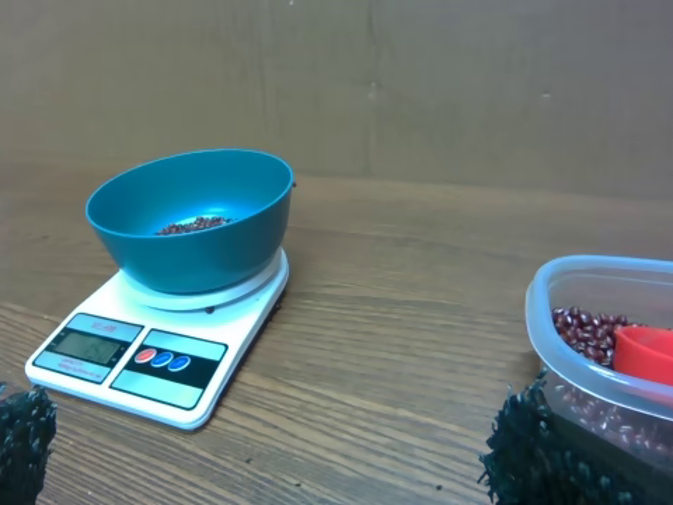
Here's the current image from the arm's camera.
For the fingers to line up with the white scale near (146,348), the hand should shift 10cm left.
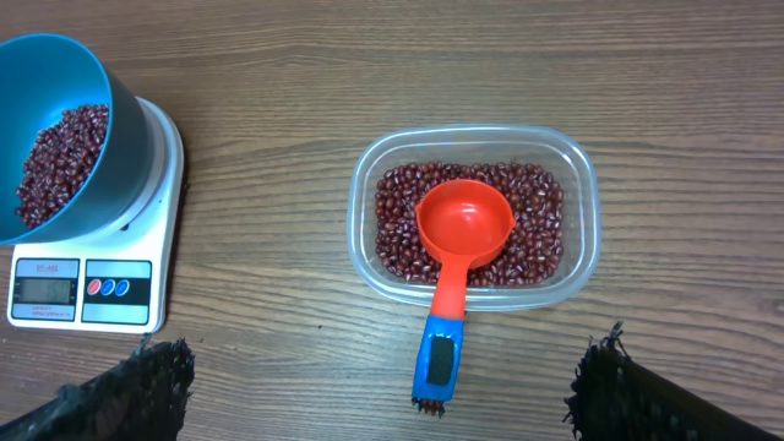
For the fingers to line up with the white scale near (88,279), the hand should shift 27cm left.
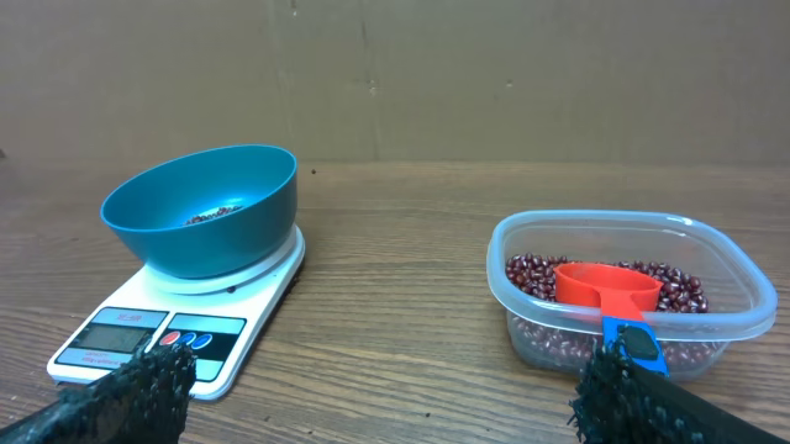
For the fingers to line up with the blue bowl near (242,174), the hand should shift 17cm left.
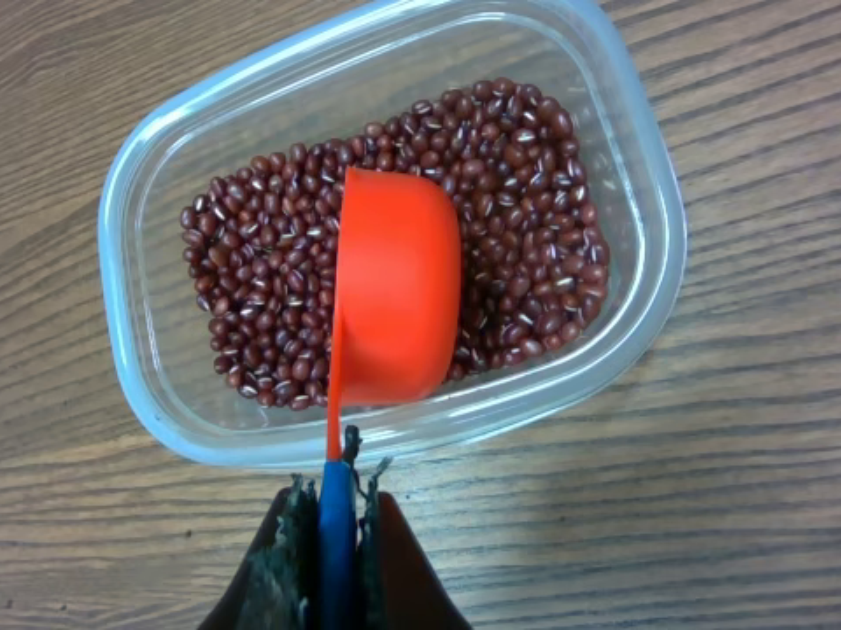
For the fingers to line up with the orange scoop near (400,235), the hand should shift 1cm right.
